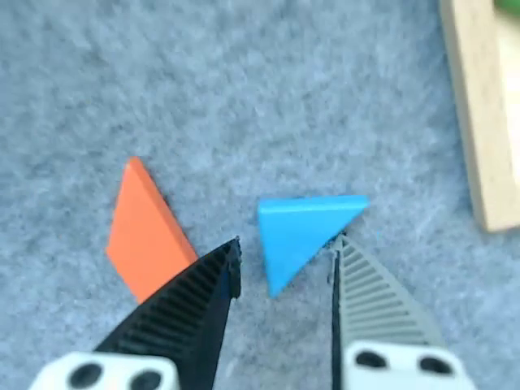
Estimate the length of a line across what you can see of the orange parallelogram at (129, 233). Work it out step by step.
True span ≈ 2.5 cm
Edge pixels: (106, 247), (170, 210)
Apparent span = √((170 − 106)² + (247 − 210)²) = 74 px
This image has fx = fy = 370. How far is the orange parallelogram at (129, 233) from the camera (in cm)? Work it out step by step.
Depth = focal length × true span / apparent span = 370 × 2.5 / 74 = 12.5 cm
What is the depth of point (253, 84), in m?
0.109
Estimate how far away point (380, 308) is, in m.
0.090
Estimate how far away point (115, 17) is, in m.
0.105
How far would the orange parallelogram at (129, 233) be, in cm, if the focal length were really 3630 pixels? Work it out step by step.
Depth = focal length × true span / apparent span = 3630 × 2.5 / 74 = 122.6 cm
